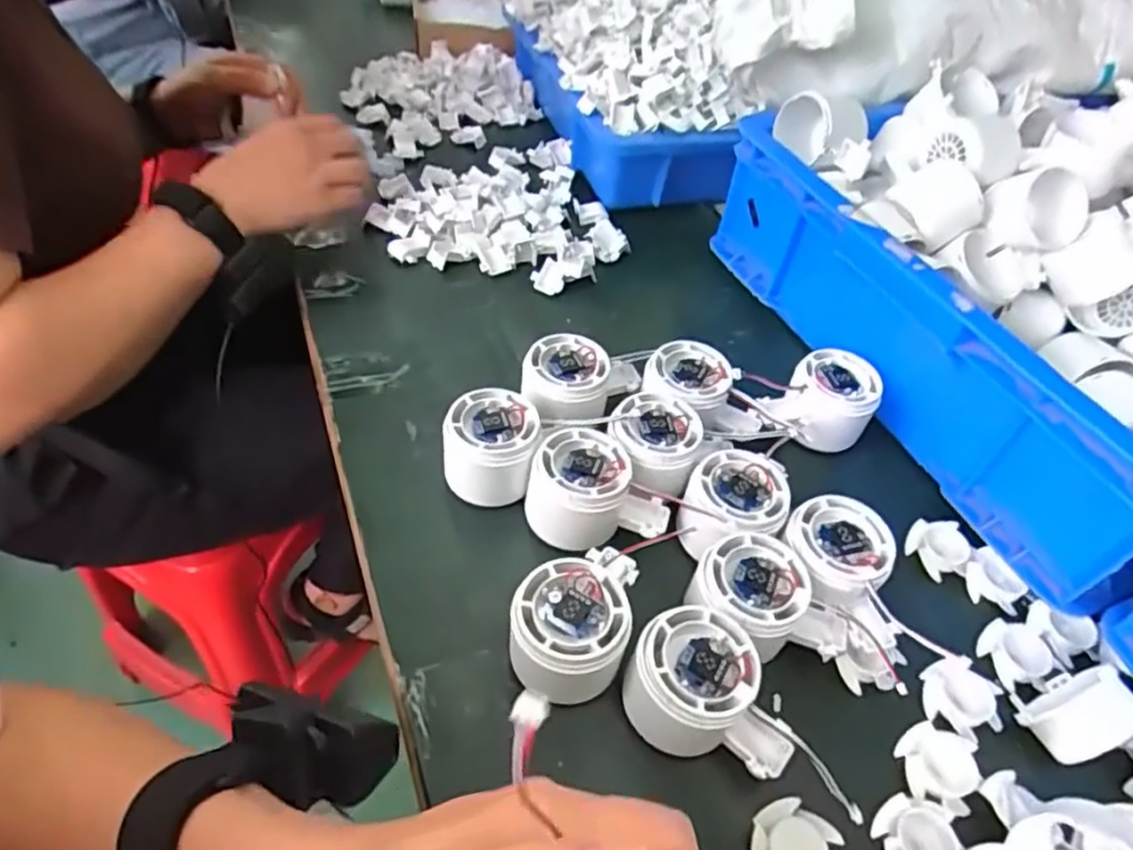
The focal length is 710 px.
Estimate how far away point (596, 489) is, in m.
0.401
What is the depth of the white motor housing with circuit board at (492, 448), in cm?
43.8
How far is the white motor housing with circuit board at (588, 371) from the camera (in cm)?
48.5
